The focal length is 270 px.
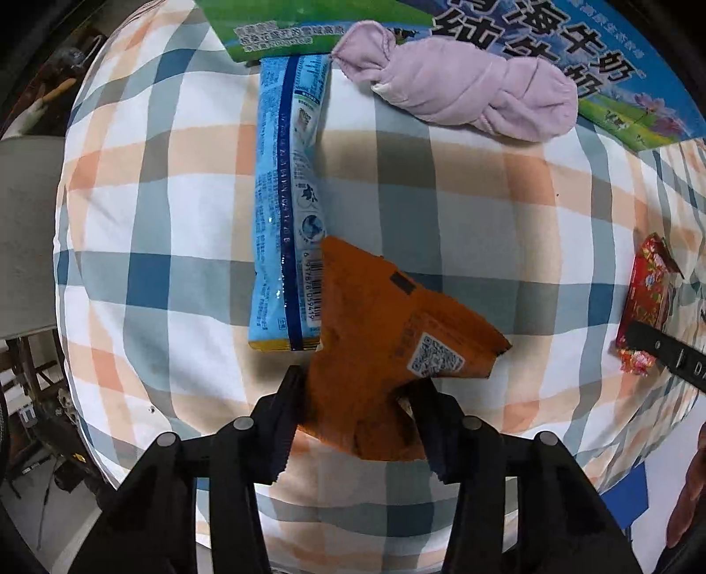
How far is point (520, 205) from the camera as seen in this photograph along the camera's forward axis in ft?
0.36

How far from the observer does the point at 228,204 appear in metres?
0.11

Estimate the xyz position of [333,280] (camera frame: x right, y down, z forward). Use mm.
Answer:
(-7, -7, 93)

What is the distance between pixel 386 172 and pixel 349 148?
0.02m

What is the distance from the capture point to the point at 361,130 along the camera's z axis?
0.11 m

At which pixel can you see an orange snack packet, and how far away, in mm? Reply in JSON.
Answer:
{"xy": [397, 327], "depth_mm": 90}

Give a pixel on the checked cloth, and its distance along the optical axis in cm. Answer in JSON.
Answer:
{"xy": [177, 221], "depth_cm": 10.7}

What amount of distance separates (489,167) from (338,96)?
0.263 ft

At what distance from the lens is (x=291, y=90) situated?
87 mm

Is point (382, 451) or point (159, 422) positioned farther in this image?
point (159, 422)

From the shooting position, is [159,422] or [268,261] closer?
[268,261]

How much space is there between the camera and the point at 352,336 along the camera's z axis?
9.2cm

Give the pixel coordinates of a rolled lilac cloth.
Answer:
(468, 97)

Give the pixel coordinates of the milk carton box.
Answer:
(618, 66)

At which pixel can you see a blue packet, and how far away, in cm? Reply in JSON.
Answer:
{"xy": [287, 208], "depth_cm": 9.2}

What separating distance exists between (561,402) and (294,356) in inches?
6.40

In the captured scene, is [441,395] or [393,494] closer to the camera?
[441,395]

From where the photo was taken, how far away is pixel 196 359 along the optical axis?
0.371ft

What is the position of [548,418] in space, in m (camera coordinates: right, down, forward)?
(0.123, 0.076, 0.127)

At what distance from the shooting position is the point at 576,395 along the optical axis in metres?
0.13

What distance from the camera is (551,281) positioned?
0.380ft

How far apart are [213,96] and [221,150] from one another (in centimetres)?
3.9
